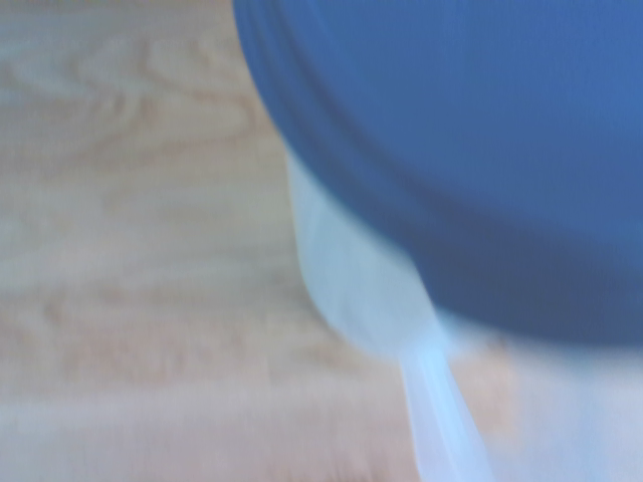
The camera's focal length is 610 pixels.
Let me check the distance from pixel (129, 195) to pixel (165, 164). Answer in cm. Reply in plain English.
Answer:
The straight-line distance between pixel (129, 195) and pixel (165, 164) is 2.4 cm.
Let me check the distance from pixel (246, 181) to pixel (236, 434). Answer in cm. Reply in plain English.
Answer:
The straight-line distance between pixel (246, 181) and pixel (236, 434) is 12.5 cm.
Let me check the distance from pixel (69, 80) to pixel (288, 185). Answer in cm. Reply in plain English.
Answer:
The straight-line distance between pixel (69, 80) and pixel (288, 185) is 13.1 cm.
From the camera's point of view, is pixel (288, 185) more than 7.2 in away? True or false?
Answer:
True
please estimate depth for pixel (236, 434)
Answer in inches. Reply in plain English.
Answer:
From the lens, pixel (236, 434) is about 11.1 in away.
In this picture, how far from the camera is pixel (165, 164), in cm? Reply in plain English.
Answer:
The distance between the lens and pixel (165, 164) is 31.7 cm.
